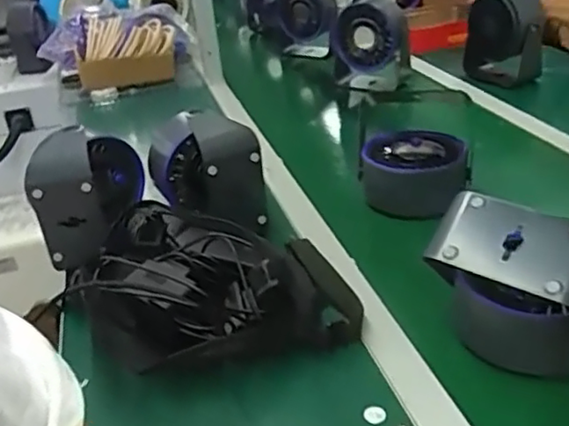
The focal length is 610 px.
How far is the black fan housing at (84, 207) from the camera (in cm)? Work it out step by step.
Opposite edges: (75, 126), (75, 270)
True size ≈ 18.0 cm
Size in pixels = 270 − 126 = 144 px
Depth = focal length × true size / size in pixels = 610 × 18.0 / 144 = 76.2 cm
